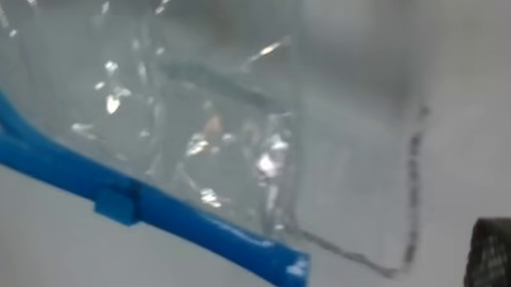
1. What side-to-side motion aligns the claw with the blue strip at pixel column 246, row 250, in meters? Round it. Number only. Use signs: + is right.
0.02
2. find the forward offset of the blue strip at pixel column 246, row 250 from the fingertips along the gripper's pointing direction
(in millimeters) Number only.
63
